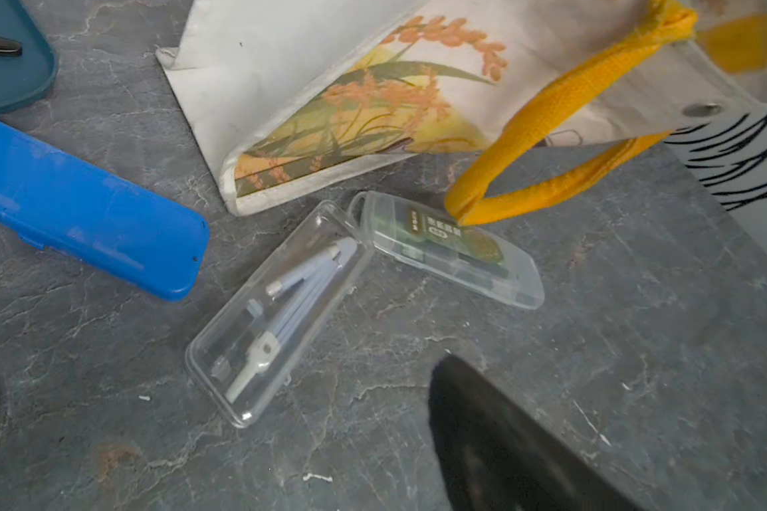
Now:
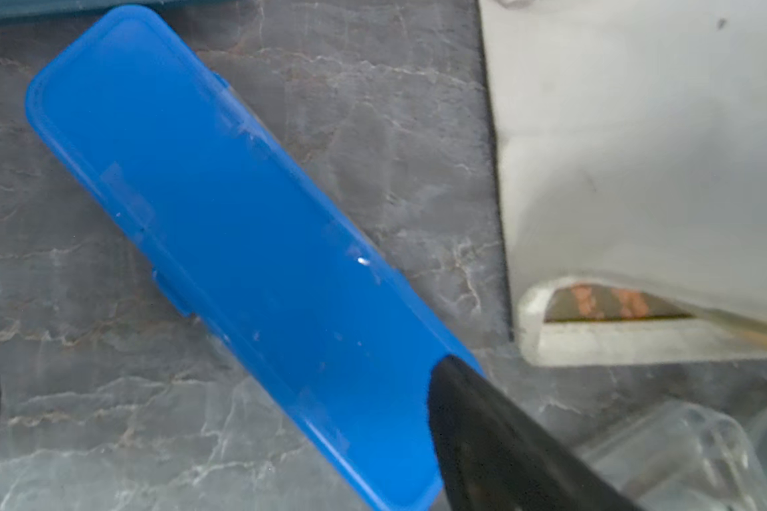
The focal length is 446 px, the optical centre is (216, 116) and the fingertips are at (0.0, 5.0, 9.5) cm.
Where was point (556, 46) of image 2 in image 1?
[201, 78]
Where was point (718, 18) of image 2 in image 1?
[238, 43]
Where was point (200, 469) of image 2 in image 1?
[75, 328]
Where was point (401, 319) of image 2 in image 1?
[156, 207]
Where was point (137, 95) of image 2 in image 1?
out of view
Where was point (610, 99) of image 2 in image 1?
[228, 90]
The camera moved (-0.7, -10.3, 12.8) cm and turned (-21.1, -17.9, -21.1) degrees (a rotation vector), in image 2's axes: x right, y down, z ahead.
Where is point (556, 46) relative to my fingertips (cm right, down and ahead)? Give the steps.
Match in image 1: (201, 78)
Lens distortion: small
With the camera's turn undone = (201, 78) rotated by (21.1, 17.9, 21.1) degrees = (400, -80)
Shift in x = 400 - 556 = -156 px
Pixels from centre = 400 - 216 = 184 px
Depth = (focal length * move right - pixels from centre * move ahead) / shift = (446 * (-0.7) - 184 * 12.8) / (-156) = (-312.2 - 2355.2) / (-156) = -2667.4 / (-156) = 17.1 cm
Right of the camera: about 13.1 cm
Down from the camera: about -2.5 cm
Offset = (right, down, depth) - fingertips = (13.1, -2.5, 17.1) - (0.0, 5.0, 9.5) = (13.1, -7.5, 7.6) cm
Between the fingers? no
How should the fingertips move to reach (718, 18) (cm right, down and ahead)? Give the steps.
Match in image 1: (238, 43)
Lens distortion: small
With the camera's turn undone = (238, 43) rotated by (21.1, 17.9, 21.1) degrees = (464, -111)
Shift in x = 464 - 718 = -254 px
Pixels from centre = 464 - 216 = 248 px
Depth = (focal length * move right - pixels from centre * move ahead) / shift = (446 * (-0.7) - 248 * 12.8) / (-254) = (-312.2 - 3174.4) / (-254) = -3486.6 / (-254) = 13.7 cm
Right of the camera: about 15.5 cm
Down from the camera: about -2.8 cm
Offset = (right, down, depth) - fingertips = (15.5, -2.8, 13.7) - (0.0, 5.0, 9.5) = (15.5, -7.8, 4.2) cm
Between the fingers? no
